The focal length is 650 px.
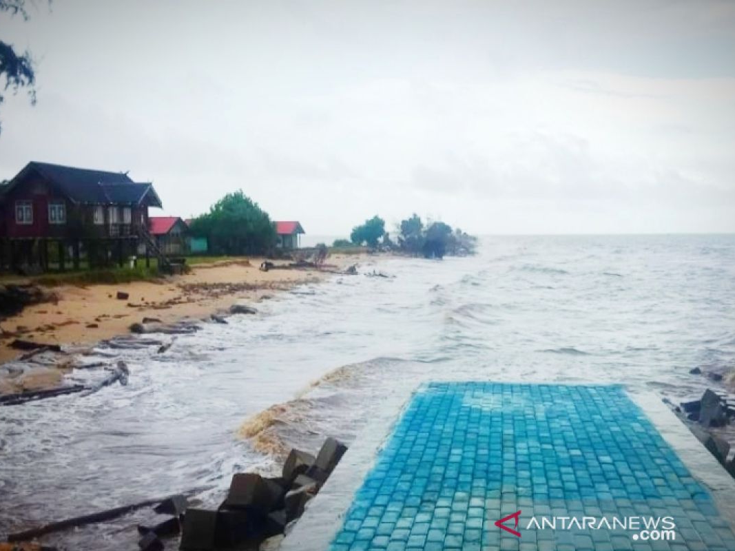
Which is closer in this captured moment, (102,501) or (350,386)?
(102,501)

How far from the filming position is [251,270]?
157 feet

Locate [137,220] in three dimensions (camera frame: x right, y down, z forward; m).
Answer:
(-14.47, -3.49, 40.76)

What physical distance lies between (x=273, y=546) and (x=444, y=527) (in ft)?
5.37

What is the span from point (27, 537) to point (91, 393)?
6423 mm

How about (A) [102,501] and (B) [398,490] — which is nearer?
(B) [398,490]

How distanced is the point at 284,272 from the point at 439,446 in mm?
42999

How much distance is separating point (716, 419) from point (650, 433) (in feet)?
13.3

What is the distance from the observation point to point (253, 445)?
937 cm

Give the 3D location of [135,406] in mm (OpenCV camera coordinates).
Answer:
(-4271, 2401, 11919)

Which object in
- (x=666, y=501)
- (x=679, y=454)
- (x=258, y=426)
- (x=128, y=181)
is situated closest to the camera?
(x=666, y=501)

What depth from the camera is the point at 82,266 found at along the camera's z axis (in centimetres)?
3441

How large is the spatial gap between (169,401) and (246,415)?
1.89 meters

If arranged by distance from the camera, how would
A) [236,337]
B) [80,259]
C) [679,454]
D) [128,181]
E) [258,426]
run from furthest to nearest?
[128,181], [80,259], [236,337], [258,426], [679,454]

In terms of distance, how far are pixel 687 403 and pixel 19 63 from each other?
16250 mm

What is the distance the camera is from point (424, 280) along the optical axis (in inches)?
1998

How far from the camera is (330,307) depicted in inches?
1200

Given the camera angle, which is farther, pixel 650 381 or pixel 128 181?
pixel 128 181

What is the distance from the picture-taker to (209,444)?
31.7ft

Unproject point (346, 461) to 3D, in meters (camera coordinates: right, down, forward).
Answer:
(-0.22, 1.89, 6.61)

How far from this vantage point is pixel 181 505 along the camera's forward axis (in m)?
6.86

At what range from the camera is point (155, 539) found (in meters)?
6.00

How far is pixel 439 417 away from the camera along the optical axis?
8.23 meters
